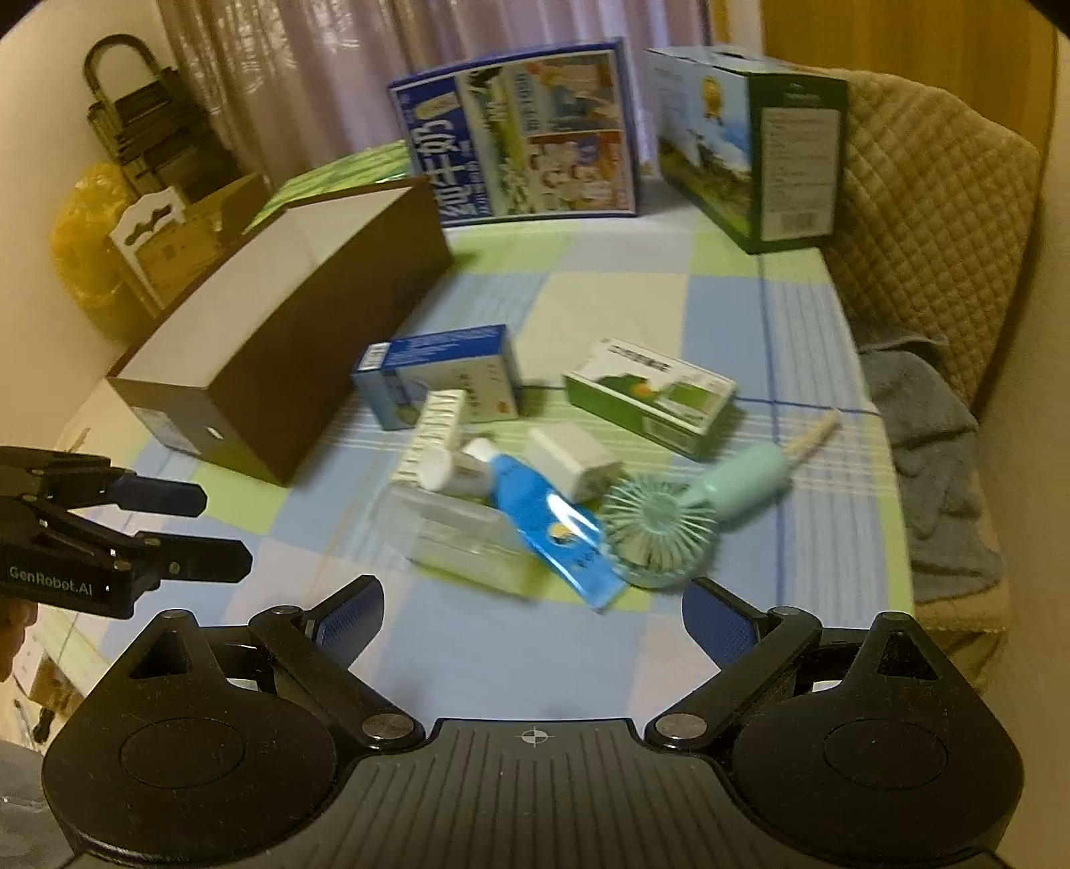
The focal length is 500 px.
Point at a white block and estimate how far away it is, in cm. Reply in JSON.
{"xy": [572, 458], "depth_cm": 30.7}
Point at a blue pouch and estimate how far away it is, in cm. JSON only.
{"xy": [546, 529], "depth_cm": 31.2}
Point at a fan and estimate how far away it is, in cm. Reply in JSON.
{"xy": [659, 529], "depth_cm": 26.5}
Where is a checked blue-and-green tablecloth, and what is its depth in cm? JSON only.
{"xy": [790, 321], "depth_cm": 40.4}
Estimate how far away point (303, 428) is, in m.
0.406
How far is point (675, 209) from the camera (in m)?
0.567
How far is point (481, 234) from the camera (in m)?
0.611
